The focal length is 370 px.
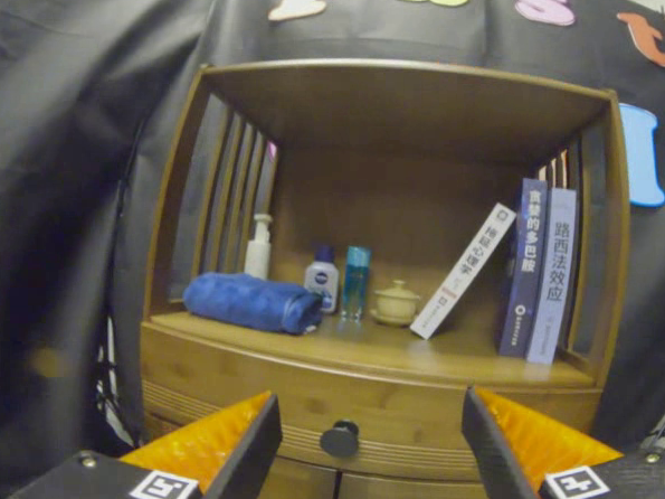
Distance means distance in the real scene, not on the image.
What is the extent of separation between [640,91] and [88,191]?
150.1 centimetres

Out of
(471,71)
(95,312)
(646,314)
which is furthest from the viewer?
(95,312)

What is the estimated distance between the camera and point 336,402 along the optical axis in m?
0.346

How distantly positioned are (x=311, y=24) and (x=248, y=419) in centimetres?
116.0

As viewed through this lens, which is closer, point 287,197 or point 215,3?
point 287,197

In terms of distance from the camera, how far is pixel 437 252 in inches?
27.04

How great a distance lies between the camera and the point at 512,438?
0.095 metres

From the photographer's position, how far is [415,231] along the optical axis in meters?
0.701

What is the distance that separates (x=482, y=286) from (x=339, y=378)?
16.14 inches

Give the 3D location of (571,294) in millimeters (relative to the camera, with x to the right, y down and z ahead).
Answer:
(311, 68, 403)

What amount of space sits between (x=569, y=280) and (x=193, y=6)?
134.0 cm

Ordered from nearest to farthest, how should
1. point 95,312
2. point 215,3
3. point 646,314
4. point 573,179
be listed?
point 573,179, point 646,314, point 95,312, point 215,3

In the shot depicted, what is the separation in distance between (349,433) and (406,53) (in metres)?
0.956

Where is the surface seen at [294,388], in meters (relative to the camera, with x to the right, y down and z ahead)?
(-0.043, 0.166, 0.357)

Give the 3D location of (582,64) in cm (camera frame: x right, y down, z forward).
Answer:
(69.0, -62.4, 73.6)

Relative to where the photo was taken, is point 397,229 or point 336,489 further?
point 397,229

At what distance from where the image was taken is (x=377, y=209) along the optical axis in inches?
28.45

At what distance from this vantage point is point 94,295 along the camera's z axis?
73.5 cm

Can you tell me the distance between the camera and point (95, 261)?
2.438 ft

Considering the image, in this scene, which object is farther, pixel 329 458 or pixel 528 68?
pixel 528 68

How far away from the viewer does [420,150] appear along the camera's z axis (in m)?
0.671

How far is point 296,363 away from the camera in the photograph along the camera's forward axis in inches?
14.36

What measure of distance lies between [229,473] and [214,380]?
1.087ft
